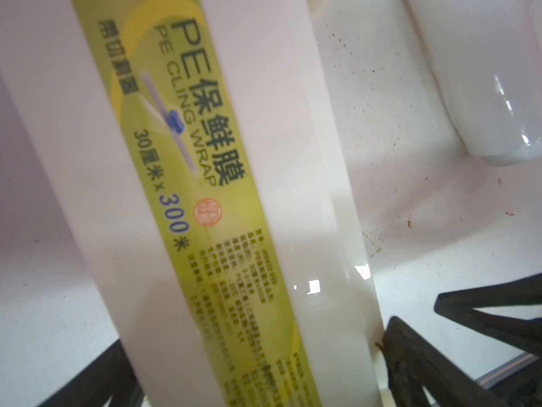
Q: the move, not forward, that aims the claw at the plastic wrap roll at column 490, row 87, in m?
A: right 0.161; up 0.082
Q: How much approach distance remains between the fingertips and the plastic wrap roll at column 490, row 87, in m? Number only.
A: 0.117
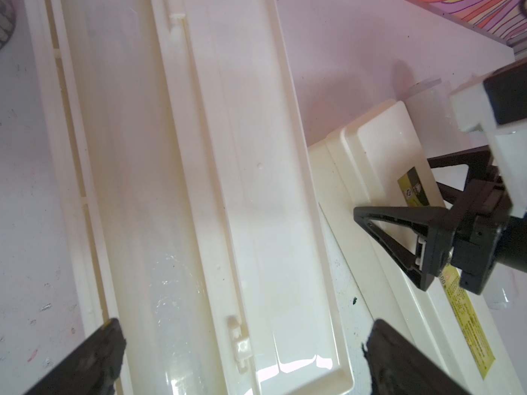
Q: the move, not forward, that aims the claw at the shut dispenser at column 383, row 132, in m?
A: right 0.137; up 0.026
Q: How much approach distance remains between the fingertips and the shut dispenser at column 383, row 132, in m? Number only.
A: 0.176
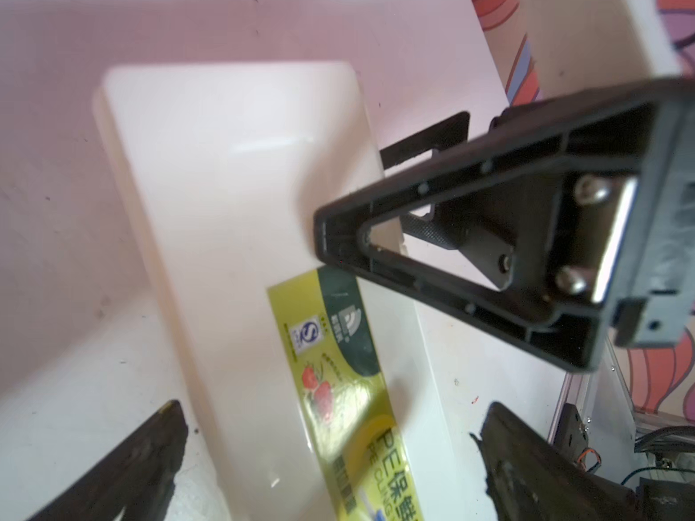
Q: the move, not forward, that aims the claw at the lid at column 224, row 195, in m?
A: left 0.028; up 0.064
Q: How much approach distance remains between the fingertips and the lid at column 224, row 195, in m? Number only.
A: 0.016
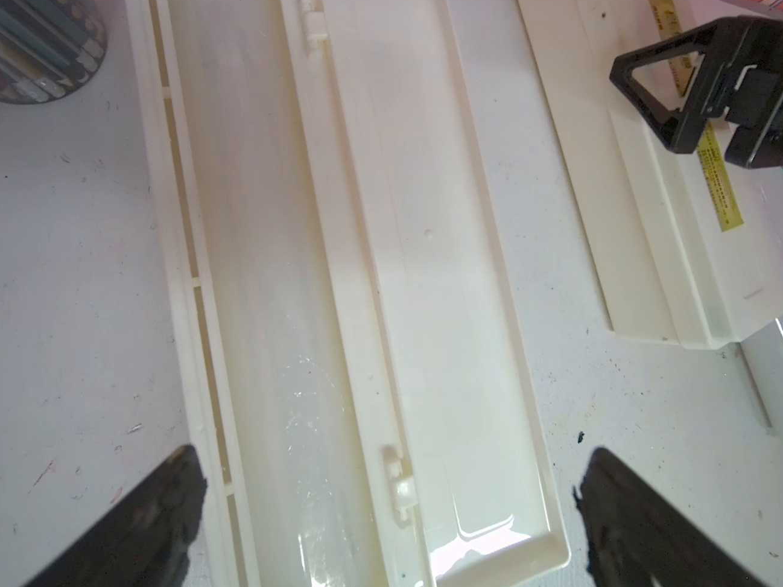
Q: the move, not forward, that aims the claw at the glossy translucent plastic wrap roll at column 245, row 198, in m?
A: left 0.066; up 0.019
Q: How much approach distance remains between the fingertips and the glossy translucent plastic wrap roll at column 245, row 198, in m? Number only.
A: 0.117
